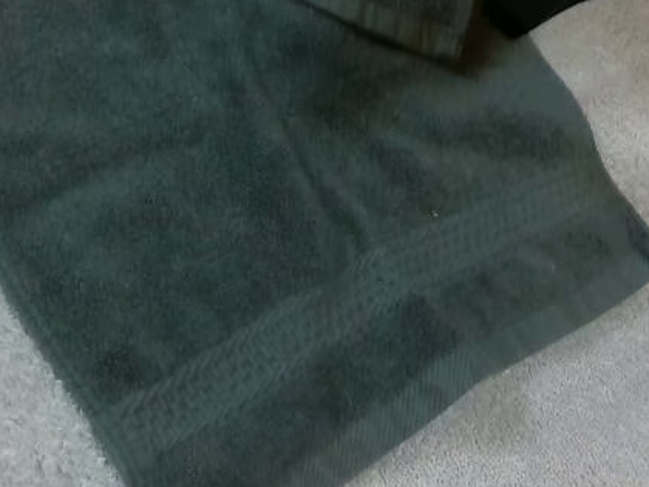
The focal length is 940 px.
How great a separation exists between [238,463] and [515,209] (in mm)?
165

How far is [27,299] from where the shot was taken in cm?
31.0

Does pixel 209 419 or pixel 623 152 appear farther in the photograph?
pixel 623 152

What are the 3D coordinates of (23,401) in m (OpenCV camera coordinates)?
(-0.095, 0.050, 0.303)

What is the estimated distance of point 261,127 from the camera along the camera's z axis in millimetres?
364

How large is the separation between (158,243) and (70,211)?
3.1cm

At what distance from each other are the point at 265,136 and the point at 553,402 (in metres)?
0.160

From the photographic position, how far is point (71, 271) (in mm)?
321

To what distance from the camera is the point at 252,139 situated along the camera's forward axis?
14.23 inches

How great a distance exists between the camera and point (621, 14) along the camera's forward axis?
46.5 cm

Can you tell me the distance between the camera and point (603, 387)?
395 mm

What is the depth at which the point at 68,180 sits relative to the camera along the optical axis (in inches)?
12.94

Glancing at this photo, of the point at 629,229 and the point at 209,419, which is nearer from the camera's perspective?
the point at 209,419

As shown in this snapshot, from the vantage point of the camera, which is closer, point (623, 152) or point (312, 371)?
point (312, 371)

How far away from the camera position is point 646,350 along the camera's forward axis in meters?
0.410

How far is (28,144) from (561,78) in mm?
242

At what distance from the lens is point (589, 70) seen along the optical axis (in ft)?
1.472

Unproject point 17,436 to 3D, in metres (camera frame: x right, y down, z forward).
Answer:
(-0.096, 0.061, 0.299)

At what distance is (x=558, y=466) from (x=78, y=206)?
211 millimetres

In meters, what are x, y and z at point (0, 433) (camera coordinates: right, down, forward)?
(-0.101, 0.059, 0.297)

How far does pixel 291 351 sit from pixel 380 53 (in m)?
0.134
